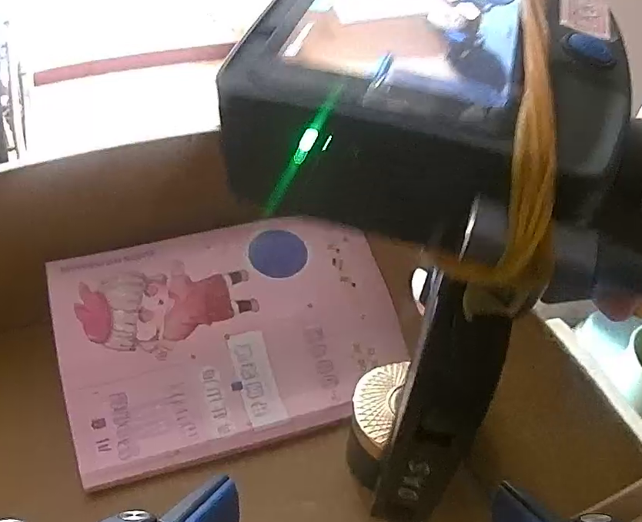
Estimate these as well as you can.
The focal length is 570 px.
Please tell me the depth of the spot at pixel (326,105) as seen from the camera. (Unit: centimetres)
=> 10.2 centimetres.
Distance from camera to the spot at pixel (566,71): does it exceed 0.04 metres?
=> yes
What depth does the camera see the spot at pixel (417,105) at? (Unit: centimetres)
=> 10.2 centimetres or so.
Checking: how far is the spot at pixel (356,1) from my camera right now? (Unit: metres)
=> It's roughly 0.119 metres from the lens.
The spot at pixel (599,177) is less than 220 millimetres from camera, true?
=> yes
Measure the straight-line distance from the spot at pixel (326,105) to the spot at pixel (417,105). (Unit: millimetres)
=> Straight line: 16 millimetres.
